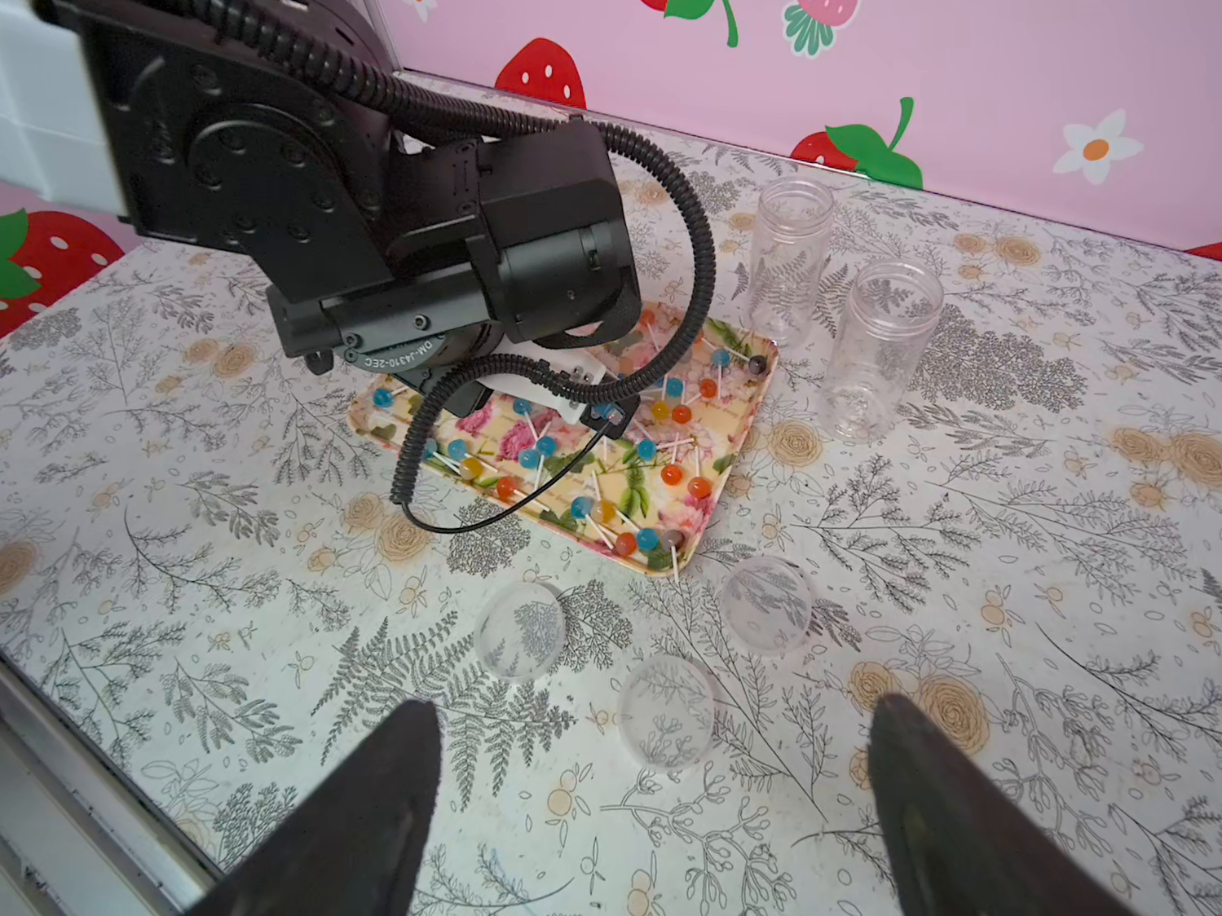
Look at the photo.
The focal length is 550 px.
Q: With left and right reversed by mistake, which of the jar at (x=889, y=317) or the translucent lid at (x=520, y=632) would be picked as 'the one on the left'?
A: The jar
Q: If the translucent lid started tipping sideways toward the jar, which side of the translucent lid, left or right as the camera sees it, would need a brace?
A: Right
